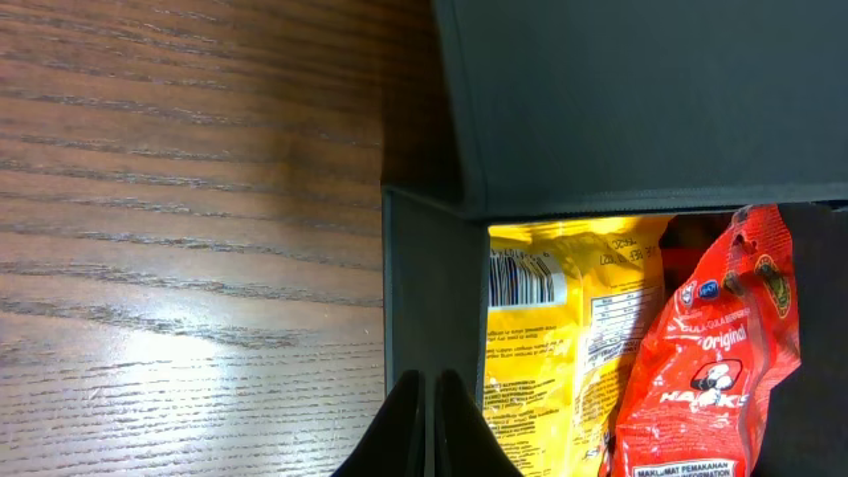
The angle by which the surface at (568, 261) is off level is 43 degrees.
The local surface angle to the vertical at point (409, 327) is 3 degrees.
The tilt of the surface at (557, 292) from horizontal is 15 degrees.
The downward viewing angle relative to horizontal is 69 degrees.
